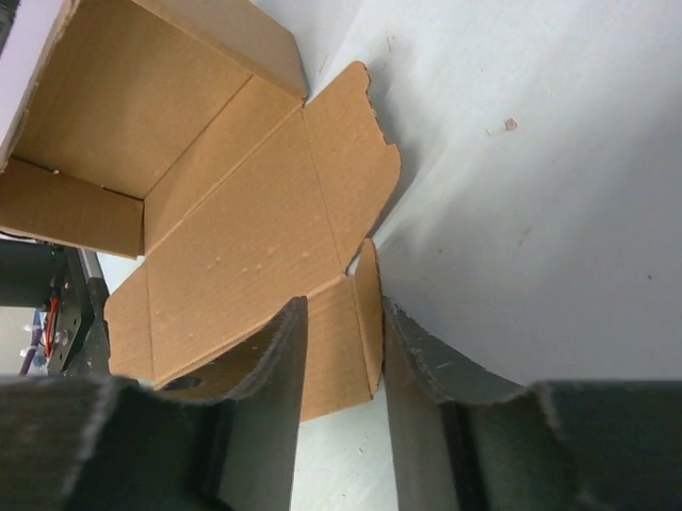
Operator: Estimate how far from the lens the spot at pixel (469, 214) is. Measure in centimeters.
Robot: 14.0
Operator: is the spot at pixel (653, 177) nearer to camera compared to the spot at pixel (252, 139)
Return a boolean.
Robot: True
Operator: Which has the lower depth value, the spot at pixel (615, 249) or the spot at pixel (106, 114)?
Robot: spot at pixel (615, 249)
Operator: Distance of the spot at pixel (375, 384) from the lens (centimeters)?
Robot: 15.3
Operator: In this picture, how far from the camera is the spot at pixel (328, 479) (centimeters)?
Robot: 16.2
